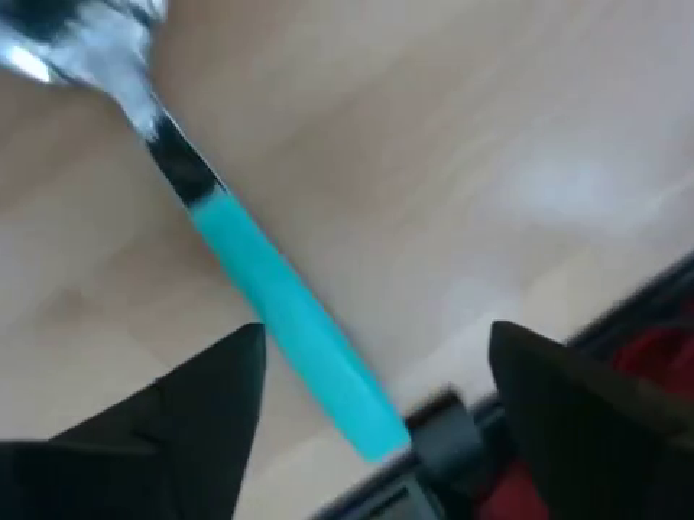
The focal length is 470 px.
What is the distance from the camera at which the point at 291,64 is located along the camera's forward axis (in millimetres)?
98

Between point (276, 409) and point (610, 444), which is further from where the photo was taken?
point (276, 409)

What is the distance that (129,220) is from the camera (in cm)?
10.2

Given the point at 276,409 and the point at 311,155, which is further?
the point at 276,409

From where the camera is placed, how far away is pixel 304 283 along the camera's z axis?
12.9 centimetres

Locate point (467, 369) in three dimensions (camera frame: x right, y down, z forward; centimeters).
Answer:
(4.6, 4.2, 17.8)

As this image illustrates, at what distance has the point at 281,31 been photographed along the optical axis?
9.3 cm

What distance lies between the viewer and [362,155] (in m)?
0.114

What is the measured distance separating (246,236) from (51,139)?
4.3 cm

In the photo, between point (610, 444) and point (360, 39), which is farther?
point (360, 39)

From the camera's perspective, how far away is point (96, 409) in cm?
12.5

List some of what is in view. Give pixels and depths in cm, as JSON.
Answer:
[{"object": "spoon", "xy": [213, 230], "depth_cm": 10.5}]

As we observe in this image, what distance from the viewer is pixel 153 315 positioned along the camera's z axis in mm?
117

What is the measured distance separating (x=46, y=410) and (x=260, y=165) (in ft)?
0.283

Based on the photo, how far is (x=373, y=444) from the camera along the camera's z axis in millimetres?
157

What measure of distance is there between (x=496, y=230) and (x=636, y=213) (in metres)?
0.059

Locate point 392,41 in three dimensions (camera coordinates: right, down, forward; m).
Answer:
(0.010, -0.048, 0.103)

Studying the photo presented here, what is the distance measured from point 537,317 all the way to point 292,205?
111 millimetres
